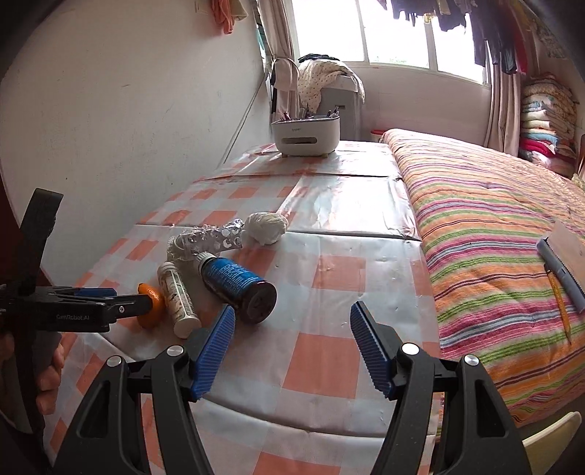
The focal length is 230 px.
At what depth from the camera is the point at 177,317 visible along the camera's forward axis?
0.183 m

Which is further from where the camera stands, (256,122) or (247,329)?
(256,122)

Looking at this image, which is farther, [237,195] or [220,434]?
[237,195]

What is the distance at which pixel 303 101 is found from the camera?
1.608 meters

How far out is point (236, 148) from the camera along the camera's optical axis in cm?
108.4

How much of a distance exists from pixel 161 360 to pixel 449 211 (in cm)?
44.3

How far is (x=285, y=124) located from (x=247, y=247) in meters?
0.472

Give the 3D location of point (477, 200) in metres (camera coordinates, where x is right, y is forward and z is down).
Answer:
(0.389, 0.345, -0.103)

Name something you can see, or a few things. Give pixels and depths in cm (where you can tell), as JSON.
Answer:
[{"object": "white desk organiser", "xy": [307, 135], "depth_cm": 59.4}, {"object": "striped bedspread", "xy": [494, 227]}]

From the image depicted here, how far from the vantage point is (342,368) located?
158 millimetres

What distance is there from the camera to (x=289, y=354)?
0.175 meters

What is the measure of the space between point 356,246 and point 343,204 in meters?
0.120

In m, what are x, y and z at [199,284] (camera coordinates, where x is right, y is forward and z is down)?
(-0.114, 0.255, 0.043)

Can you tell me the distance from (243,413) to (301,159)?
0.649 m

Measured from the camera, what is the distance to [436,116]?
1.751m

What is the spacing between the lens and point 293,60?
1.180 m

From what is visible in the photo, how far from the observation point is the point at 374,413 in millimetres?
123

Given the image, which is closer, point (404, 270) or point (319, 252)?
point (404, 270)
